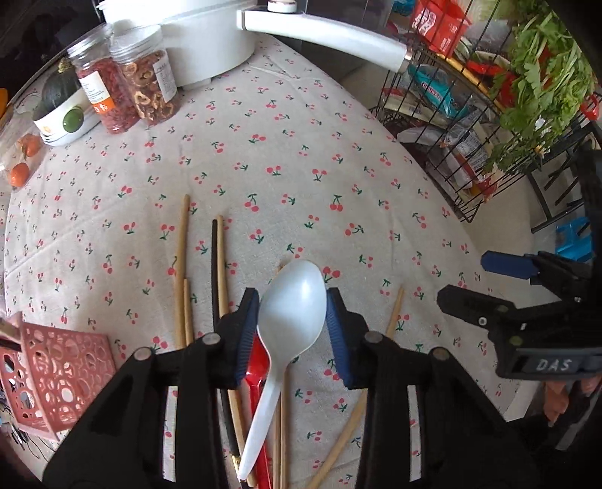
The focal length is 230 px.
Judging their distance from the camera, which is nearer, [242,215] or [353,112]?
[242,215]

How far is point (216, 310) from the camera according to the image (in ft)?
0.522

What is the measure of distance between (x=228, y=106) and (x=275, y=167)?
115 mm

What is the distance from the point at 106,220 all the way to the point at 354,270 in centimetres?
24.0

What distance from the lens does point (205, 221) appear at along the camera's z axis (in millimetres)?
188

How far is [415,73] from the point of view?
0.883ft

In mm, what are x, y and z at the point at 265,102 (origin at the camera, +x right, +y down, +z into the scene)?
(-31, -165, 249)

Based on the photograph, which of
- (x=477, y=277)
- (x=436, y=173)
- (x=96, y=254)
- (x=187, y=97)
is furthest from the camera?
(x=436, y=173)

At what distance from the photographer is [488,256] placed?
0.149 m

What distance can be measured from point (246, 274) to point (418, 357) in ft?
0.449

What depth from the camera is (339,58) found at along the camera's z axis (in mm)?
613

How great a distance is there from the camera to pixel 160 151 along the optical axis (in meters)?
0.210

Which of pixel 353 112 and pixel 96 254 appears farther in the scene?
pixel 353 112

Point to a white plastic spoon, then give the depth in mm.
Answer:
(291, 312), 121 mm

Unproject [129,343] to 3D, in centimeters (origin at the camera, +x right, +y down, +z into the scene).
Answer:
(-13.3, 8.9, 14.2)

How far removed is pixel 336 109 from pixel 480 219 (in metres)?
0.525

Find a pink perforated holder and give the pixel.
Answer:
(56, 372)

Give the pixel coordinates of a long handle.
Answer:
[332,39]

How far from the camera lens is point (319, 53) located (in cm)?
49.0

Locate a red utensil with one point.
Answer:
[259,379]

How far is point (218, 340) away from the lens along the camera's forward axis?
0.075 meters
